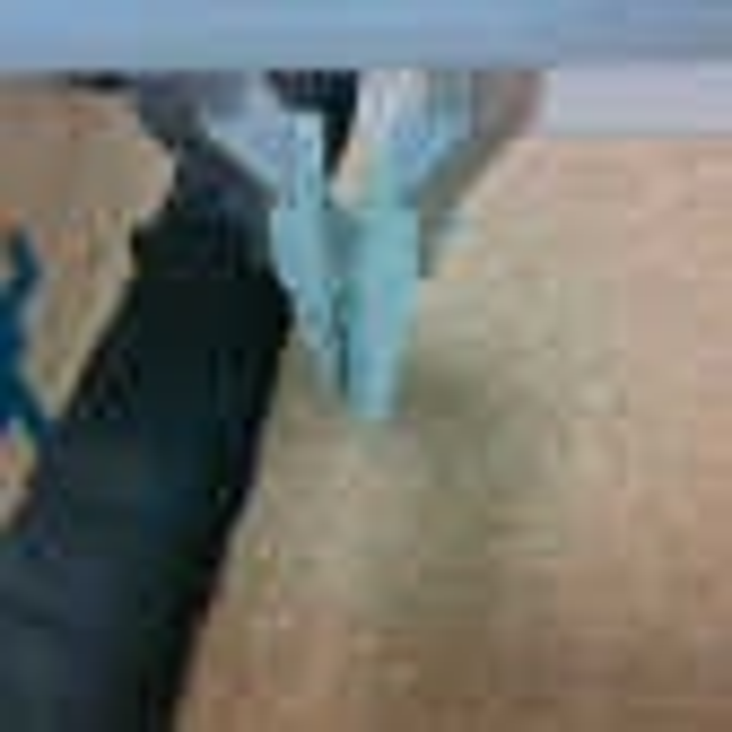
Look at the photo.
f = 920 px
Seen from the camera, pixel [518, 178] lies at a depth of 16.1 inches.
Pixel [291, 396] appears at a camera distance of 13.5 inches.
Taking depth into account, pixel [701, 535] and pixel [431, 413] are 3.9 inches apart.
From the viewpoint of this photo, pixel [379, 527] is 11.9 inches away.
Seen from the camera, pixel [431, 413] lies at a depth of 13.0 inches.
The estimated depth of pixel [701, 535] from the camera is 11.4 inches.
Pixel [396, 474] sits 12.4 inches from the camera.
